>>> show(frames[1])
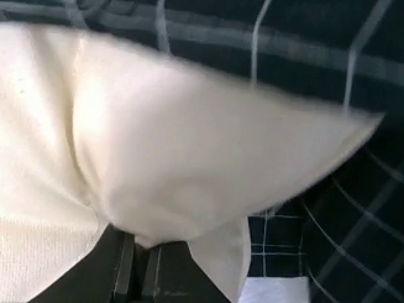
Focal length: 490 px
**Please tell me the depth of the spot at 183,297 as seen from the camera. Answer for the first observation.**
Approximately 3.3 in.

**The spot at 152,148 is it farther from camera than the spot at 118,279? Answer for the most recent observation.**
yes

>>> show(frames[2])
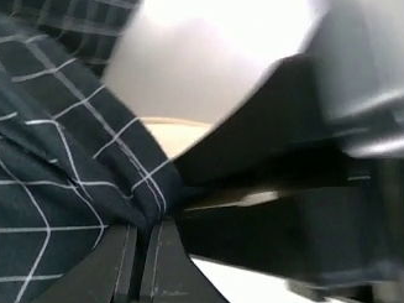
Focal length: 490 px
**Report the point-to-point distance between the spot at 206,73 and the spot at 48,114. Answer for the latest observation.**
Just about 6.9 in.

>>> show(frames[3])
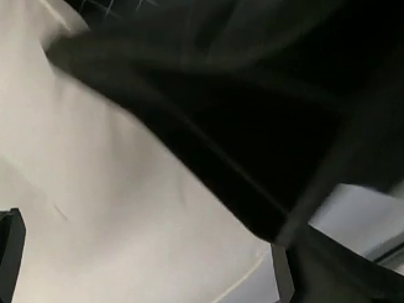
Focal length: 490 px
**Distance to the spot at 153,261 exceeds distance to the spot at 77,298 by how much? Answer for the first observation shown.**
Close to 0.8 in.

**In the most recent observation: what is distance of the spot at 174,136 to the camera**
Somewhere near 5.2 in.

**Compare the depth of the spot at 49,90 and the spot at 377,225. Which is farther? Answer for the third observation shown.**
The spot at 377,225 is the farther one.

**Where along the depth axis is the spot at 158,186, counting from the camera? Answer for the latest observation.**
Estimated at 9.9 in.

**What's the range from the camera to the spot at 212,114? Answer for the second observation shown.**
12.3 in from the camera.

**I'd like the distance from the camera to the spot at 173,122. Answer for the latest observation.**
Somewhere near 5.0 in.

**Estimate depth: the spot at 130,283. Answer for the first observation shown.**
Close to 3.5 in.

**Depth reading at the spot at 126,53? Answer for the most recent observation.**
Depth: 4.5 in.

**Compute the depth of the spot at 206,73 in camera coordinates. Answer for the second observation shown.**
Close to 12.1 in.

